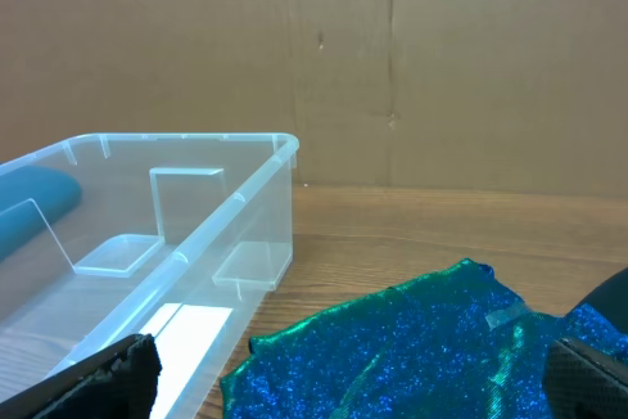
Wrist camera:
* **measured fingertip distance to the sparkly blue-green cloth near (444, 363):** 23.6 cm
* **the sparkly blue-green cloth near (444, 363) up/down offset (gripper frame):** down 16.1 cm
